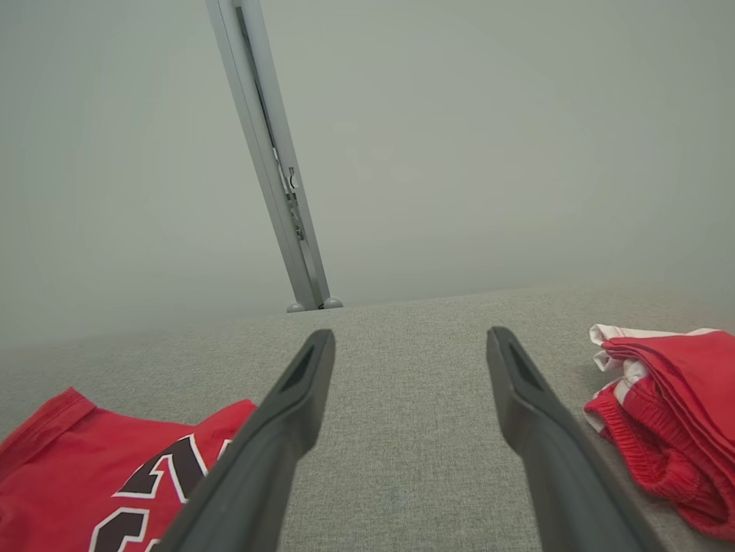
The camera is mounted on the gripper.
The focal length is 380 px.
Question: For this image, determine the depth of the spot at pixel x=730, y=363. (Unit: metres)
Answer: About 0.221 metres

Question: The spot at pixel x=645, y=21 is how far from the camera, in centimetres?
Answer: About 52.5 centimetres

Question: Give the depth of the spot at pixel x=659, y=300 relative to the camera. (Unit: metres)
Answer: About 0.380 metres

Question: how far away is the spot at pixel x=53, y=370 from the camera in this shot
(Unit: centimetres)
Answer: About 45.2 centimetres

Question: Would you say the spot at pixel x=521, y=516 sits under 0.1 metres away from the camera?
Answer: No

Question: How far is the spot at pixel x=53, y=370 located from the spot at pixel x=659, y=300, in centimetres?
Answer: About 69.0 centimetres

